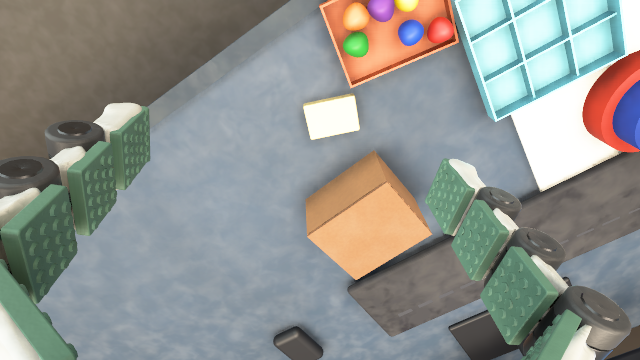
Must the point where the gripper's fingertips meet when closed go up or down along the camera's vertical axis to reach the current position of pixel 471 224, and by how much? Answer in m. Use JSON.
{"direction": "down", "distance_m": 0.024}

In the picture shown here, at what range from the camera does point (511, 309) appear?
104 millimetres

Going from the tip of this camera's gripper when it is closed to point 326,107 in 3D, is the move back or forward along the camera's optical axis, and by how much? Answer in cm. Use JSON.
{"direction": "forward", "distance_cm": 36.4}

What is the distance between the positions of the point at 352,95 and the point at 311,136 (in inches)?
3.28

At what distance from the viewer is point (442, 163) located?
152mm

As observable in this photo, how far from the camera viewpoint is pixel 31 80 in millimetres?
1201

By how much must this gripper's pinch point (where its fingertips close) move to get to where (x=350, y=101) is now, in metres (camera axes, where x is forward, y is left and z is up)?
(0.361, -0.051, 0.101)

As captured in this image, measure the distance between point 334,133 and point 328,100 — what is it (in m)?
0.050

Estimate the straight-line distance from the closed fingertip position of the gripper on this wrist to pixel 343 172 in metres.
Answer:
0.437

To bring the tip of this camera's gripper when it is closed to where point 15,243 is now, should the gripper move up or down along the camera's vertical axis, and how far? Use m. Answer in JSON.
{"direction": "down", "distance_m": 0.022}

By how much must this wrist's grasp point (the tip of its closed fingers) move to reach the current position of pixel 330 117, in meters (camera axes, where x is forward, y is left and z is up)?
(0.372, -0.023, 0.080)

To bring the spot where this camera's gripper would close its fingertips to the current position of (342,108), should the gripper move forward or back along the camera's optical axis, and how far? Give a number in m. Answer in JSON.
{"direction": "forward", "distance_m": 0.366}

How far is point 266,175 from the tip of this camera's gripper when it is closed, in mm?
438

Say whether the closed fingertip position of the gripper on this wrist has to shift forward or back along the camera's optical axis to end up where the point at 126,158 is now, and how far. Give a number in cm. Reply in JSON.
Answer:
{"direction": "back", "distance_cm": 2.9}

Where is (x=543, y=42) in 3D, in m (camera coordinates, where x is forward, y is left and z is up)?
(0.487, -0.298, 0.183)

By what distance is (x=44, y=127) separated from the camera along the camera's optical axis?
128.6 cm

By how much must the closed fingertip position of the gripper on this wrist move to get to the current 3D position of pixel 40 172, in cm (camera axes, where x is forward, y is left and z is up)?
(-6.1, 5.9, -0.7)

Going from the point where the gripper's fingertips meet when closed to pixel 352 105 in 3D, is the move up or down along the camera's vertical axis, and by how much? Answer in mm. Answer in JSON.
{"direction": "up", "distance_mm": 96}

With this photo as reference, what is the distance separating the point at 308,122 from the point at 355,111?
0.069 m

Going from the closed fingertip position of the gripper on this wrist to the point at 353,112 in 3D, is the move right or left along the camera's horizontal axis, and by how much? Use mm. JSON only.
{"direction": "right", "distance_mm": 55}
